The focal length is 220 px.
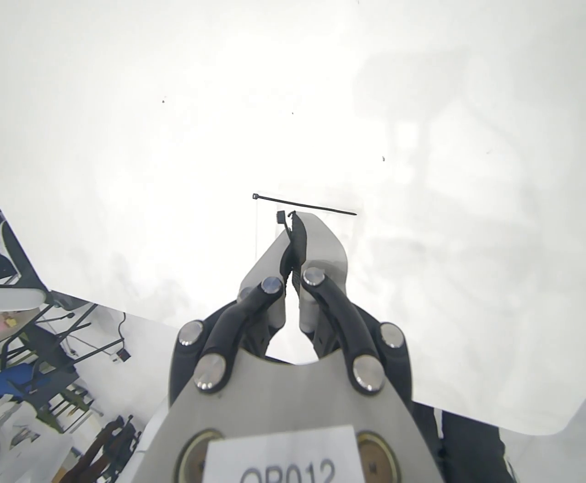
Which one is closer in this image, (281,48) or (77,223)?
(281,48)

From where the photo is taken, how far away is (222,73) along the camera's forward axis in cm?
19.4

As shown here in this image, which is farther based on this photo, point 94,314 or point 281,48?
point 94,314

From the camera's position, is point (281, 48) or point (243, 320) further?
point (281, 48)

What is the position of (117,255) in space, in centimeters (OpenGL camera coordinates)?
(-32.8, -4.3, -37.2)

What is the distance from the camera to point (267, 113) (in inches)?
7.65

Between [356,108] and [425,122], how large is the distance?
0.054m

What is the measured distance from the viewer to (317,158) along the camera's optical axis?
0.195 meters

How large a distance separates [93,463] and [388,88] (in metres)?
6.235

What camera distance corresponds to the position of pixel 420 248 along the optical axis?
0.193 metres

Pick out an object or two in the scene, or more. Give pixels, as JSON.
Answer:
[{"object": "held zip tie", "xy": [280, 218]}, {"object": "loose zip tie", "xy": [301, 205]}]

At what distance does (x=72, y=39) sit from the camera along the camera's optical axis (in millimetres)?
235

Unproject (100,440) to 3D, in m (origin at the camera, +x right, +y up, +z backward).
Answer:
(-3.470, -3.678, -3.534)

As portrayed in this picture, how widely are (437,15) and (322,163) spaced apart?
0.119 meters

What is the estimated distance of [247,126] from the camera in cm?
20.6

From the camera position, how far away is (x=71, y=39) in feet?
0.772

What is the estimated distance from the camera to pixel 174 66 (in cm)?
20.7

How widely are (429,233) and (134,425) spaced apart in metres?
6.032
